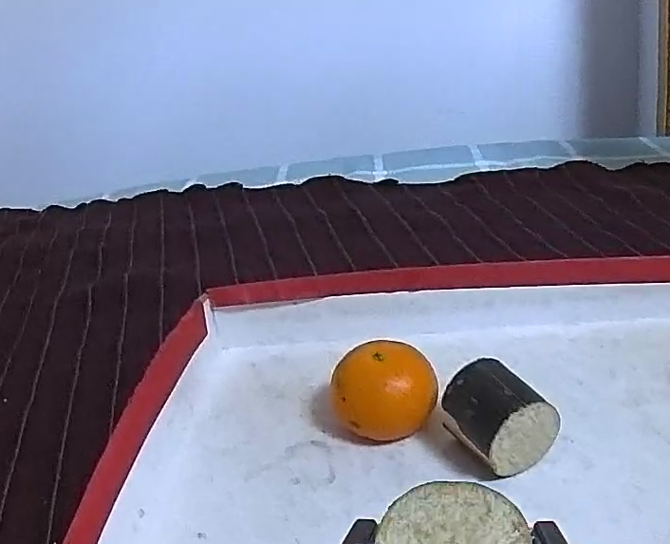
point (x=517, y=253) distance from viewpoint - 17 inches
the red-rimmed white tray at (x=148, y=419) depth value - 11 inches
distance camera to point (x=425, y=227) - 20 inches
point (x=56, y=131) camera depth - 38 inches
